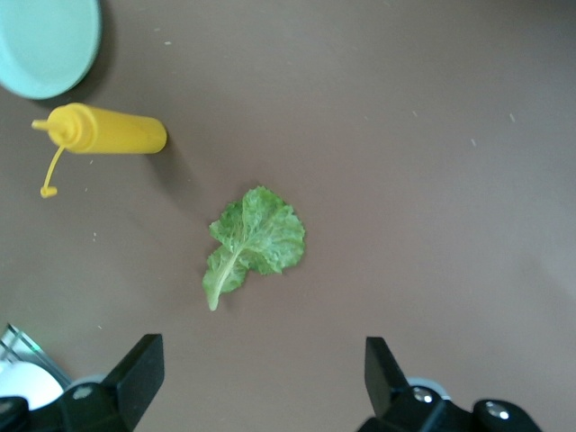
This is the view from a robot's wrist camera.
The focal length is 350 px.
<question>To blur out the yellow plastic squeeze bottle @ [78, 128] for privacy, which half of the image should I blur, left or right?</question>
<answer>left</answer>
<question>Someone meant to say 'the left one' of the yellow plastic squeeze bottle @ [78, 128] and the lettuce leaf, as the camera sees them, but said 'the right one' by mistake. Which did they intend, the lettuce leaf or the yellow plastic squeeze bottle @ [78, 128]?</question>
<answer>the yellow plastic squeeze bottle</answer>
